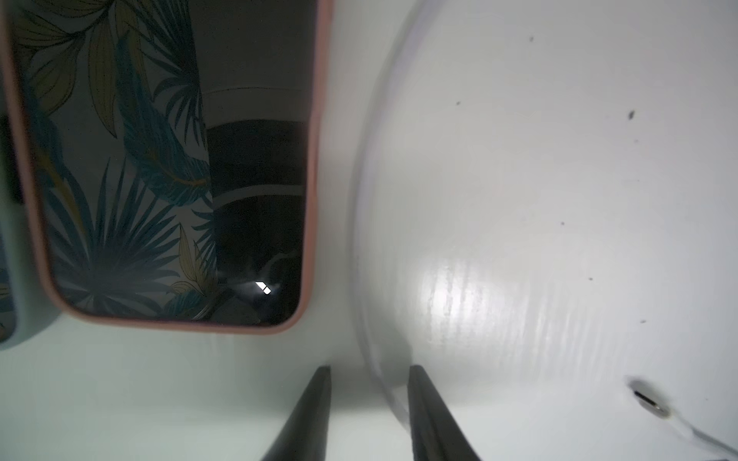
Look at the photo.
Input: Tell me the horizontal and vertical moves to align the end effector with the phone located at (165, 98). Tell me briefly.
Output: The move is 5.7 centimeters to the left and 8.6 centimeters up.
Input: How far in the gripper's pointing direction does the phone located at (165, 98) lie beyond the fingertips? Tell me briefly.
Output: Estimated 1.8 centimeters.
